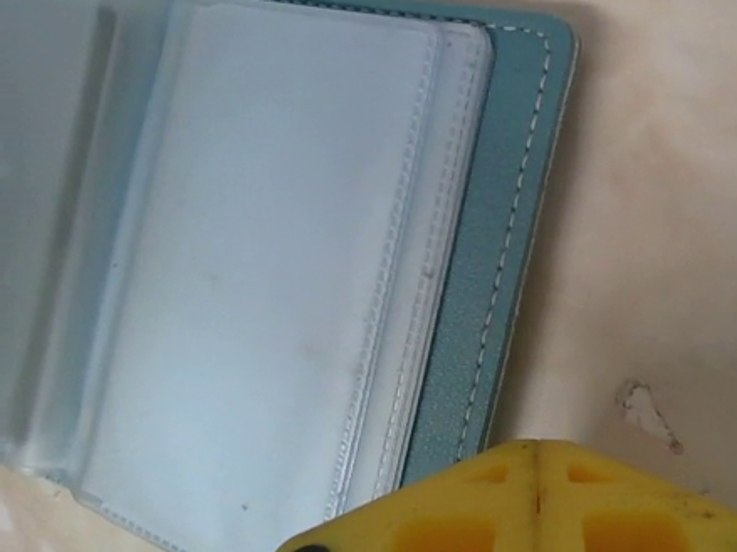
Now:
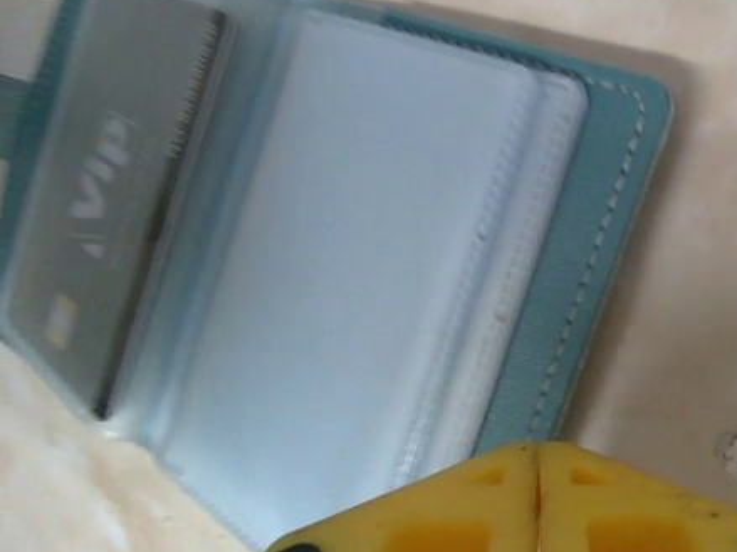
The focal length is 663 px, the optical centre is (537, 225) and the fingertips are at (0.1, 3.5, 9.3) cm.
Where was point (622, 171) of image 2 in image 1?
[534, 113]
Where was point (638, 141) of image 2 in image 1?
[546, 80]
